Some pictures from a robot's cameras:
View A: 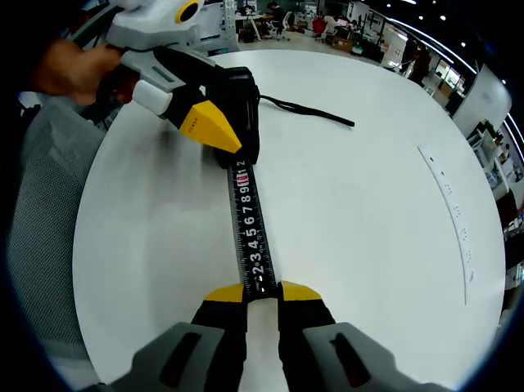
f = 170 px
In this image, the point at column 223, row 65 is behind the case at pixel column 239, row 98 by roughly 18.3 centimetres.
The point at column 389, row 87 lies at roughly 31.1 centimetres from the camera.
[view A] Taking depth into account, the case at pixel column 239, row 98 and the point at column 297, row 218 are 11.1 centimetres apart.
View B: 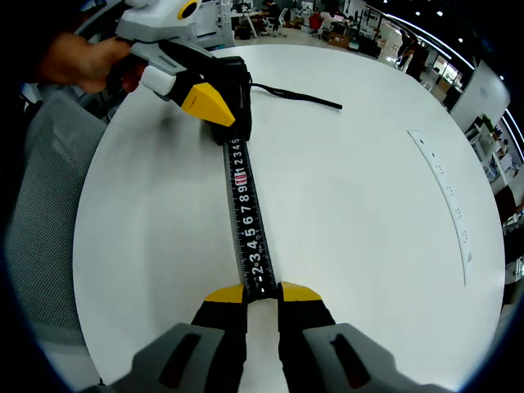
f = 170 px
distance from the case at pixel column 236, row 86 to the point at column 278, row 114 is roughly 8.2 centimetres
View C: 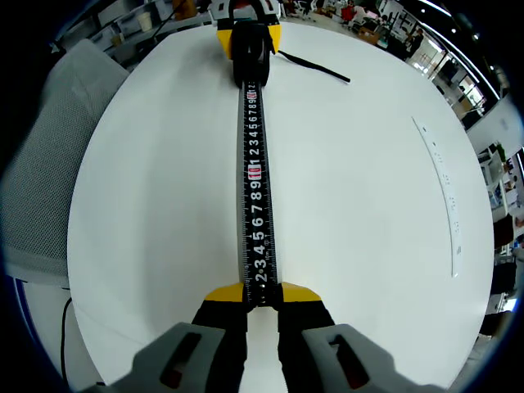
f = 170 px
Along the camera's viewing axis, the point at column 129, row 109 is 16.9 centimetres out.
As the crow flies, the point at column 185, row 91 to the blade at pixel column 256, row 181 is 17.2 centimetres.
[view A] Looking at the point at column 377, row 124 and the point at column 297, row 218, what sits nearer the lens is the point at column 297, row 218.
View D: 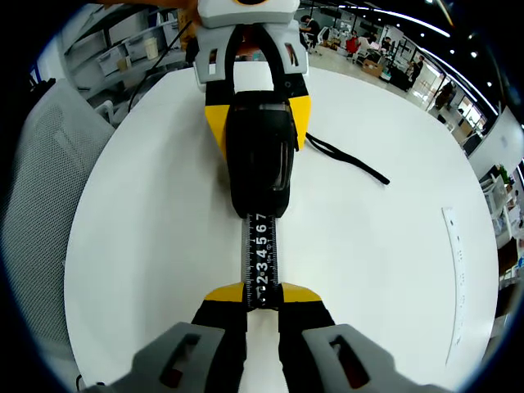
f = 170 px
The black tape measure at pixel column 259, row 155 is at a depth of 10.0 centimetres.
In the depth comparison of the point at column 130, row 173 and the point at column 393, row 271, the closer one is the point at column 393, row 271.
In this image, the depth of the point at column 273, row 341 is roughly 10.2 centimetres.
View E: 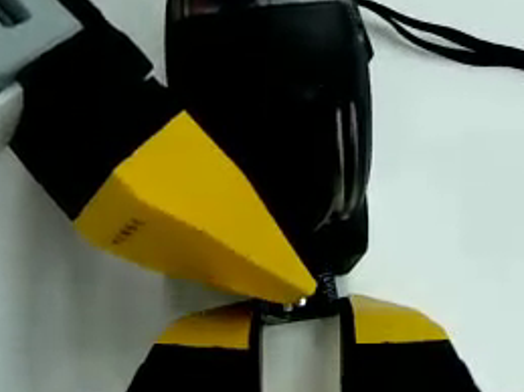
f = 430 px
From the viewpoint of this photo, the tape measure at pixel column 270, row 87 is 7.8 centimetres away.
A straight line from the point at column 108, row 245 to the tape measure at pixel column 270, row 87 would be 4.4 centimetres long.
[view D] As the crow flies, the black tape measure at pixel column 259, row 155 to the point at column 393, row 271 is 16.7 centimetres.
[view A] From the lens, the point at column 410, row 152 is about 19.3 centimetres away.
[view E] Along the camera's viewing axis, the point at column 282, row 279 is 8.6 centimetres out.
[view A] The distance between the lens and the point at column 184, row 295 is 11.6 centimetres.
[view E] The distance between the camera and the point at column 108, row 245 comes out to 8.0 centimetres.
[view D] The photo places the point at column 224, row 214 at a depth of 14.8 centimetres.
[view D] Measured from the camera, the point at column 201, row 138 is 19.2 centimetres away.
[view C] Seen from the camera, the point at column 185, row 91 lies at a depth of 17.8 centimetres.
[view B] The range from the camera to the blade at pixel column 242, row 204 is 13.5 centimetres.
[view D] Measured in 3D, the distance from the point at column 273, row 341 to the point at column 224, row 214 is 11.5 centimetres.
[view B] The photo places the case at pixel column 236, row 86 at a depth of 13.2 centimetres.
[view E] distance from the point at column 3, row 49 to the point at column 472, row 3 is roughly 20.1 centimetres
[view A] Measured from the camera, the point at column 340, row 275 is 12.6 centimetres away.
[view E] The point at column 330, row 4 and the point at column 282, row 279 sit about 5.5 centimetres from each other.
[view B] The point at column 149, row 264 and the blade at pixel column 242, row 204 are 10.3 centimetres apart.
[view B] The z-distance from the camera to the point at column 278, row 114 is 20.1 centimetres.
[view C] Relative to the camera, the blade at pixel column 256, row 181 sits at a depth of 13.3 centimetres.
